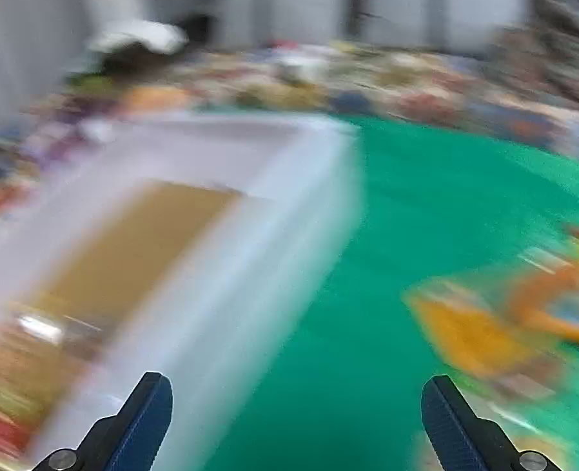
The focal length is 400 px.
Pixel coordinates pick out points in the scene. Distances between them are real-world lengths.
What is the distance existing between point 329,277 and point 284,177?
9.9 centimetres

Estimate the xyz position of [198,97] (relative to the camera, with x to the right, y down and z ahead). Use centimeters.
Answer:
(-24.3, -37.3, 100.8)

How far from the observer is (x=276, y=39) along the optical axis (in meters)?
1.313

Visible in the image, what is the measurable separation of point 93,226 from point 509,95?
0.880m

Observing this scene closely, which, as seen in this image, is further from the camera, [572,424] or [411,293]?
[411,293]

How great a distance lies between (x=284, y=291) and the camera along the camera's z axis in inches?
13.40

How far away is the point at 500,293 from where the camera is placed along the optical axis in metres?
0.293

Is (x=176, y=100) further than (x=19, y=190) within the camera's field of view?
Yes

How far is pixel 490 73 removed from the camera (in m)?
0.900

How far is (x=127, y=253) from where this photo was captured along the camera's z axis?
0.421 metres

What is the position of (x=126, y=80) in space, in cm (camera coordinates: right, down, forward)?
(-64.2, -62.7, 140.6)

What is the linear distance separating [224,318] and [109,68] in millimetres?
1446

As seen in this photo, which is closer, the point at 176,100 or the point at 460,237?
the point at 460,237

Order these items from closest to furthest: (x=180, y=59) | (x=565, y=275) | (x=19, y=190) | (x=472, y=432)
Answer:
(x=472, y=432) < (x=565, y=275) < (x=19, y=190) < (x=180, y=59)

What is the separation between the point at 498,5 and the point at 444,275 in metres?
1.041

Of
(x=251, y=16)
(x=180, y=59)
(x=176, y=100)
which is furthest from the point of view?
(x=180, y=59)

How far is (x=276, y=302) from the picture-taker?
333 millimetres

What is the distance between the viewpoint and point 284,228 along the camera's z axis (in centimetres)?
32.9

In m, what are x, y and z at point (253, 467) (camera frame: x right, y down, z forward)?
(-0.024, 0.151, 0.228)

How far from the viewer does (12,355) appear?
12.81 inches

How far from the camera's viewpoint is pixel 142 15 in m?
1.511

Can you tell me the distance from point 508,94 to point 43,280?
3.178 ft

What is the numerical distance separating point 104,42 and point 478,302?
1.626 meters
